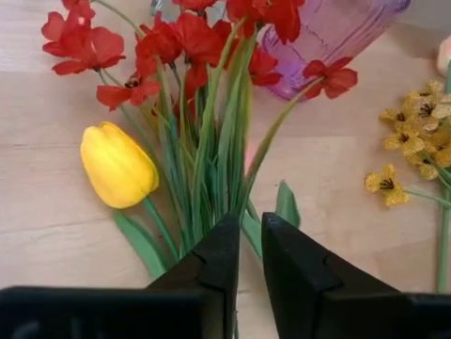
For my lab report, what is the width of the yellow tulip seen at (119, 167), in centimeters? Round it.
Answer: 3 cm
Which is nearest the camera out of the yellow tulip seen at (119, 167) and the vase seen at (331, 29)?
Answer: the yellow tulip
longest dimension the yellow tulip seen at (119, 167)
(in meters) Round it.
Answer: 0.04 m
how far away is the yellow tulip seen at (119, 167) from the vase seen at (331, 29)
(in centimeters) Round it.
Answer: 15 cm
